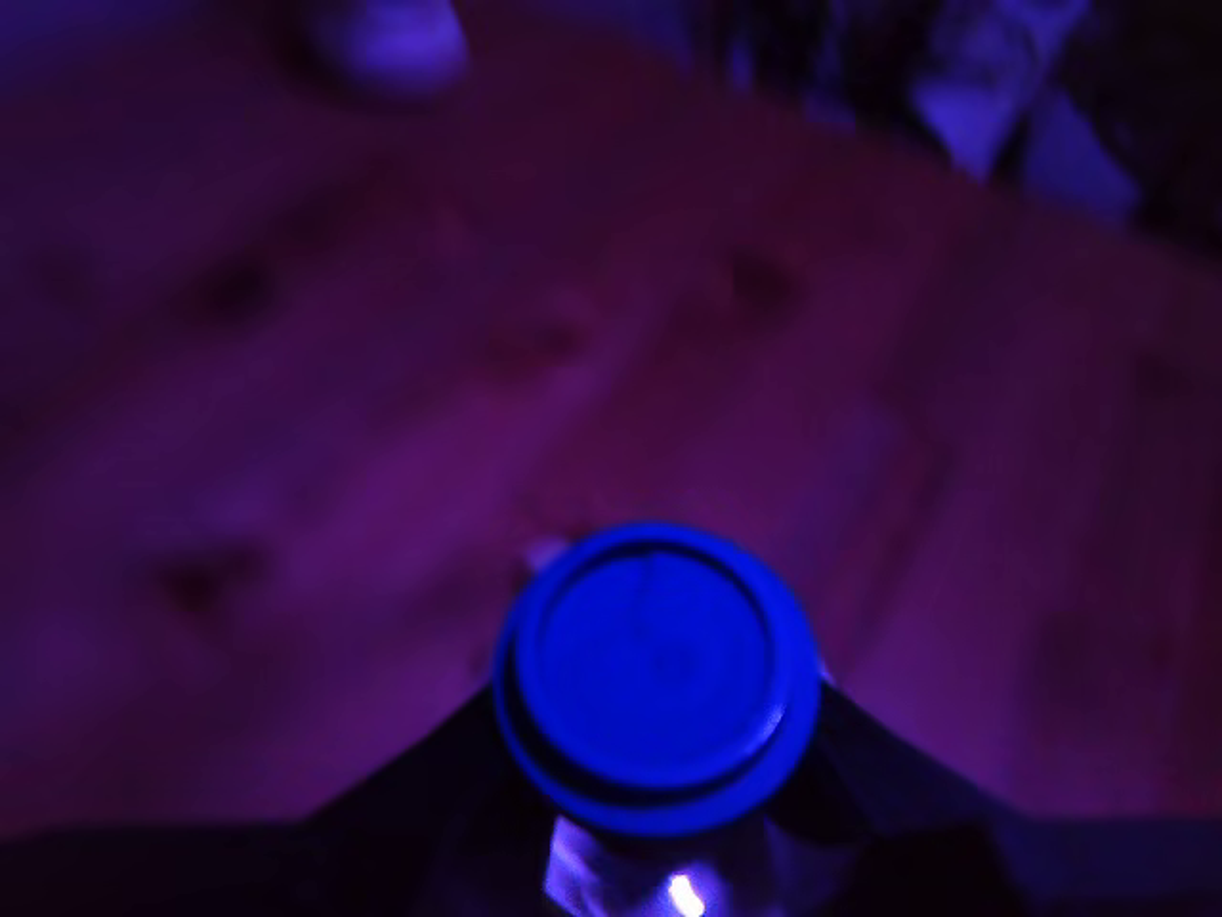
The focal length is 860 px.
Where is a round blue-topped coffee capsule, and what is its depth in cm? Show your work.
Position in the image: (655, 679)
Endpoints: (546, 794), (768, 571)
Size in pixels = √((768 - 546)² + (794 - 571)²) = 315 px
Real size ≈ 3.4 cm
Distance = focal length · real size / size in pixels = 860 · 3.4 / 315 = 9.3 cm
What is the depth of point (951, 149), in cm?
109.9
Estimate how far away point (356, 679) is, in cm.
27.1
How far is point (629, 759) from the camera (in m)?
0.09
